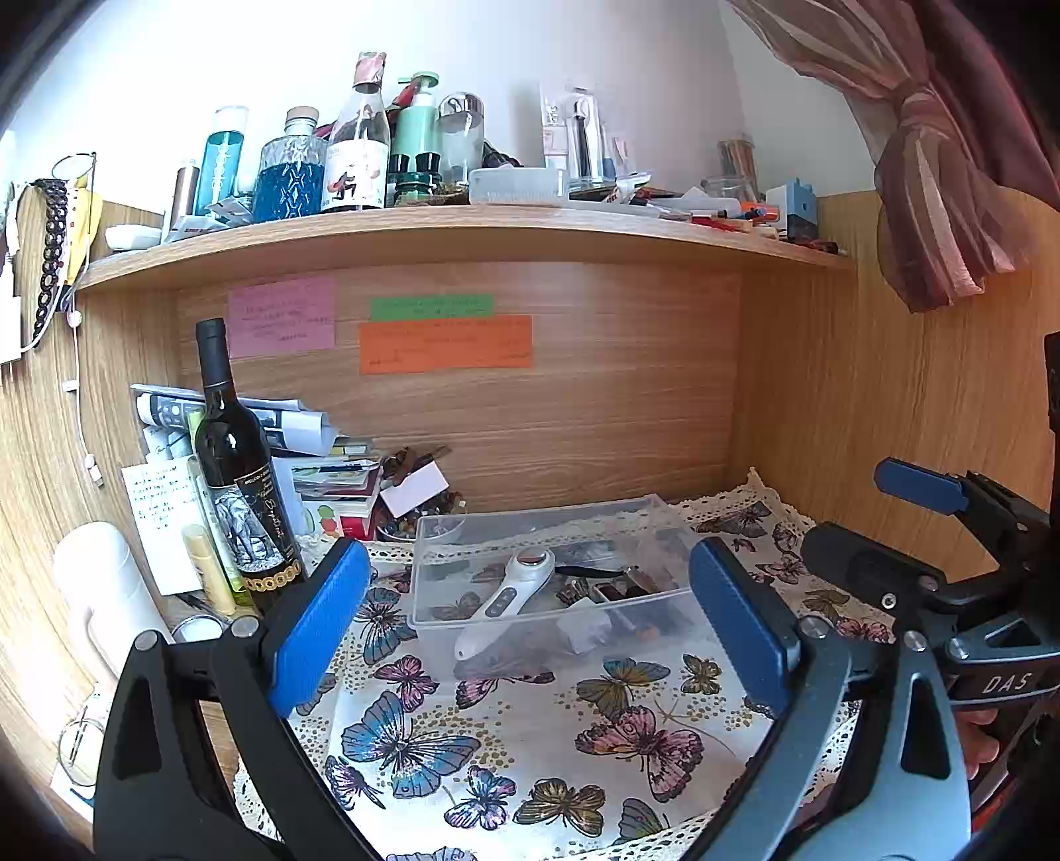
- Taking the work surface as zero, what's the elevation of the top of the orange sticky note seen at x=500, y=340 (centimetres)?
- 23.9 centimetres
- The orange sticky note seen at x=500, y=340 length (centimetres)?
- 20.8 centimetres
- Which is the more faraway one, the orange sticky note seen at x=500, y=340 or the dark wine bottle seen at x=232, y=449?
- The orange sticky note
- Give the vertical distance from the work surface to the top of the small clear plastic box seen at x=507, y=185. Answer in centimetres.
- 35.9 centimetres
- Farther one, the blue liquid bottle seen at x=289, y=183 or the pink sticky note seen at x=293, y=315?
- The pink sticky note
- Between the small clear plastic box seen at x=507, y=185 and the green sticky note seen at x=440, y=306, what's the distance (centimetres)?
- 25.0 centimetres
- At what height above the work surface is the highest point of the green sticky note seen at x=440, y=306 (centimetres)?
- 27.2 centimetres
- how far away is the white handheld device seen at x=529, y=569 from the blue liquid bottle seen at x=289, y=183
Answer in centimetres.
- 39.5 centimetres
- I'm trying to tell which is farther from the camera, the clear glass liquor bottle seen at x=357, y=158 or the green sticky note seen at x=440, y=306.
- The green sticky note
